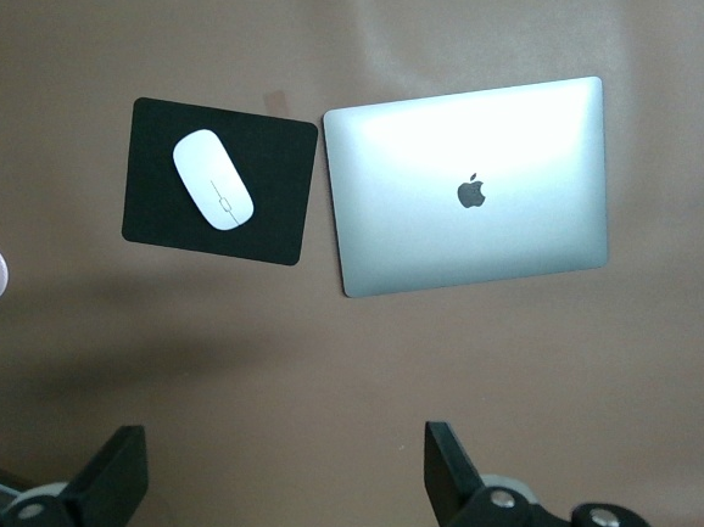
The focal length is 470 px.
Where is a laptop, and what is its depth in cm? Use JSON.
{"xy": [464, 189], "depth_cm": 52.3}
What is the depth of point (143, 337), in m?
0.56
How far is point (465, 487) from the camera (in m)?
0.11
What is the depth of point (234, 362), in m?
0.57
